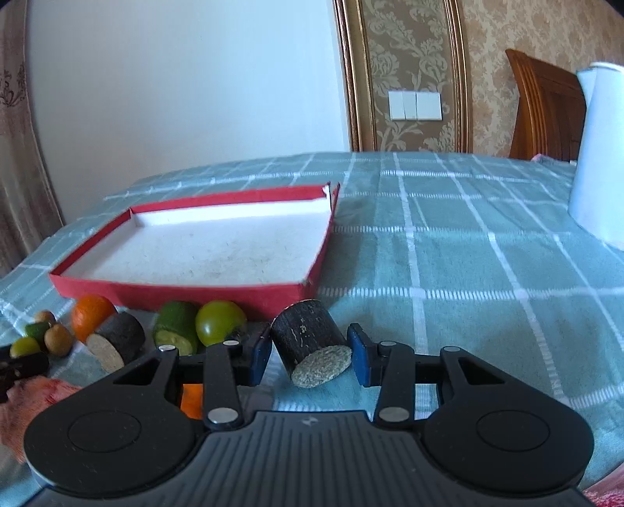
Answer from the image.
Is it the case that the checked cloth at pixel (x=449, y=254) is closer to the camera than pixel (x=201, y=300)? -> no
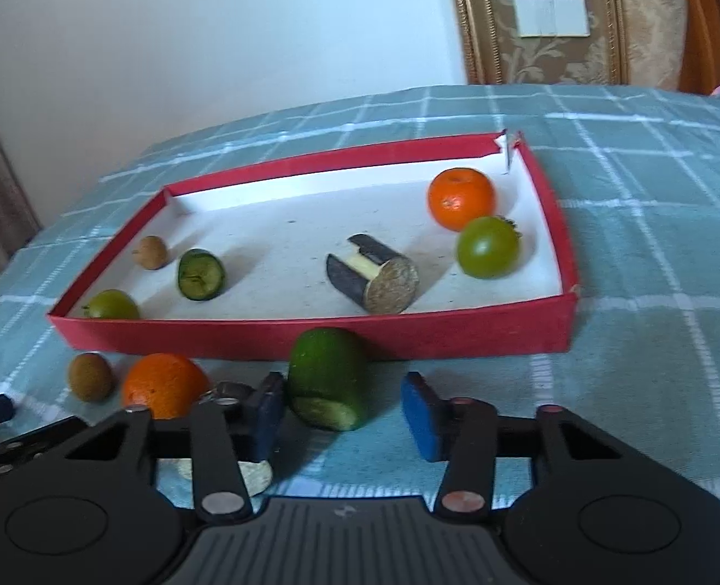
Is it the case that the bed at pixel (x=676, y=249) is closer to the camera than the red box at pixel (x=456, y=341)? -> no
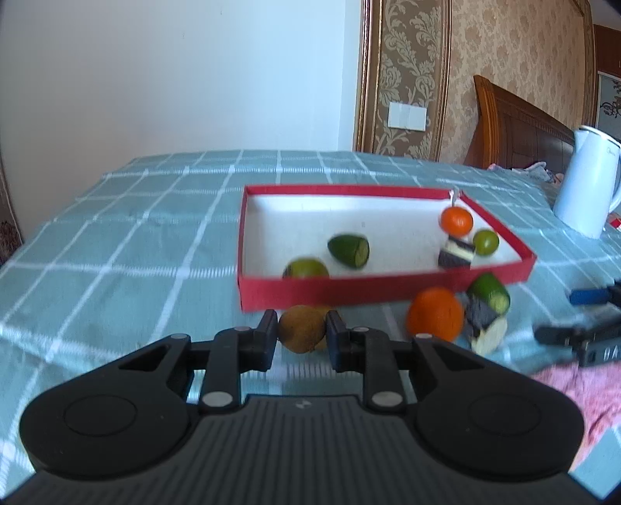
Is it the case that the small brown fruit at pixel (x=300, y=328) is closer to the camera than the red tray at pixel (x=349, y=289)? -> yes
